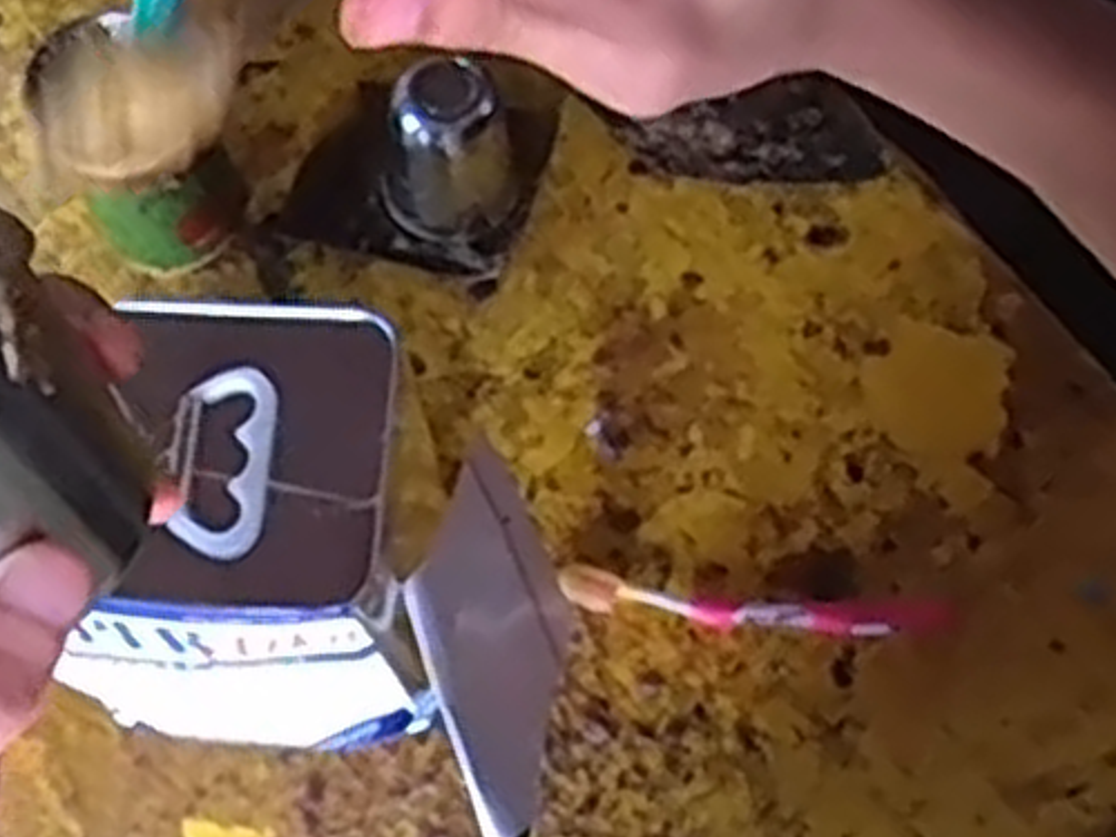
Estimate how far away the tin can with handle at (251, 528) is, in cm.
61.4
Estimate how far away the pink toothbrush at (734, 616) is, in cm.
71.4
